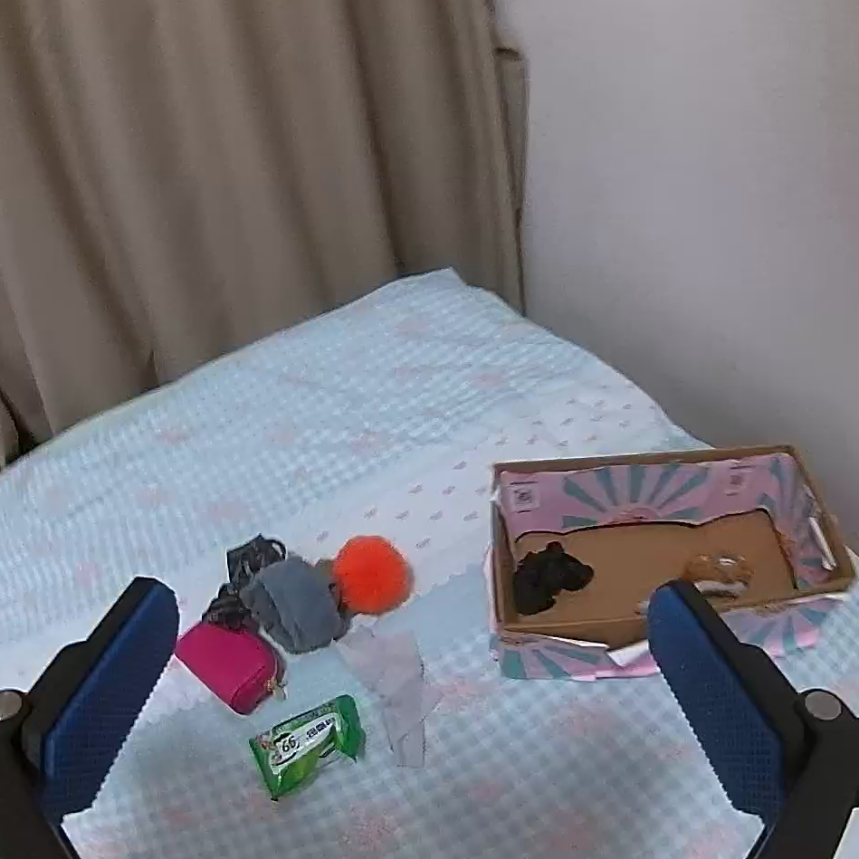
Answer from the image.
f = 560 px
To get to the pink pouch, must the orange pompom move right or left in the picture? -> left
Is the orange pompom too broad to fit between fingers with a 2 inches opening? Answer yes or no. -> yes
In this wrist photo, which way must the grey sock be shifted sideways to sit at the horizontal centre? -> right
